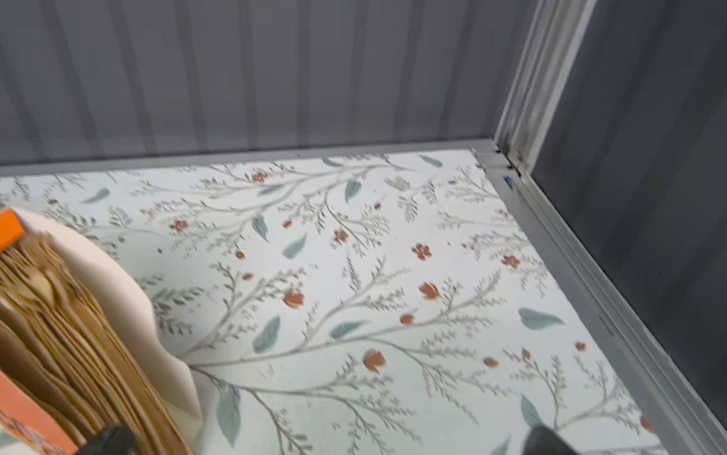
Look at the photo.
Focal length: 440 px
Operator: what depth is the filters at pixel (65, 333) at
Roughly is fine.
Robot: Around 0.20 m
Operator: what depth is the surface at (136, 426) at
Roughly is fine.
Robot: Around 0.21 m
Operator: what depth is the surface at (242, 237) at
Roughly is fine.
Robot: Around 0.37 m
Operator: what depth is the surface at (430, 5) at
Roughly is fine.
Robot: Around 0.43 m
